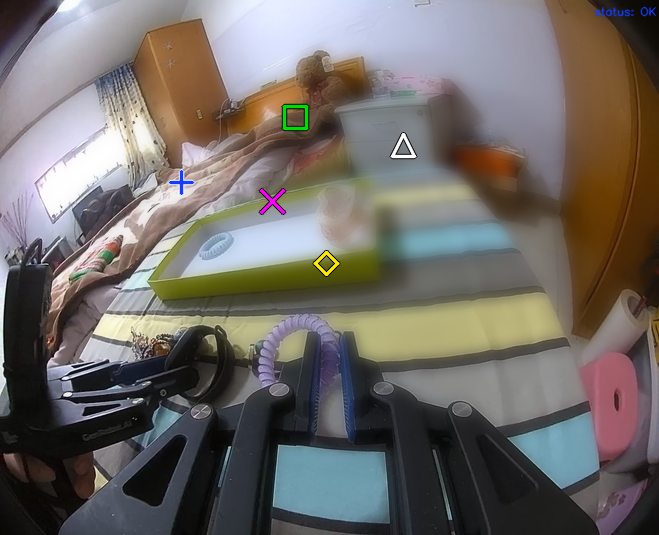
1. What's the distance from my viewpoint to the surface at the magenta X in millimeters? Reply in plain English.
The surface at the magenta X is at a depth of 336 millimetres.
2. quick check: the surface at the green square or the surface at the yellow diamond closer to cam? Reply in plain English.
Of the surface at the green square and the surface at the yellow diamond, the camera is closer to the surface at the yellow diamond.
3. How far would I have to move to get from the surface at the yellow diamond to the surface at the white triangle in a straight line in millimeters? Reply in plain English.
From the surface at the yellow diamond to the surface at the white triangle it is 872 millimetres.
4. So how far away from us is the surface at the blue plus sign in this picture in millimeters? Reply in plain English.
Measured from the camera, the surface at the blue plus sign is 1365 millimetres away.
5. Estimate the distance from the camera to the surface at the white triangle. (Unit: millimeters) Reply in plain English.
Along the camera's viewing axis, the surface at the white triangle is 857 millimetres out.
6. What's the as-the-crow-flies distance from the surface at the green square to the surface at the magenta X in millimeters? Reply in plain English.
The straight-line distance between the surface at the green square and the surface at the magenta X is 991 millimetres.
